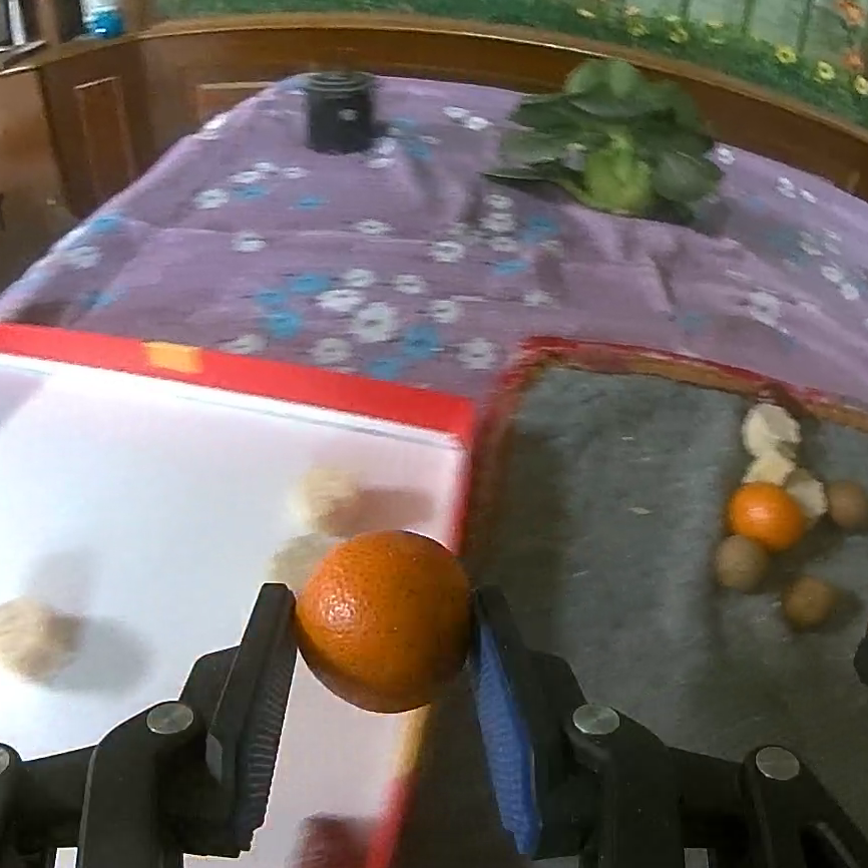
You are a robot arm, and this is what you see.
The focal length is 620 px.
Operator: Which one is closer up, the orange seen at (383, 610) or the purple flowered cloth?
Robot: The orange
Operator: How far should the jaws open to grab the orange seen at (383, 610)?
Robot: 3.1 cm
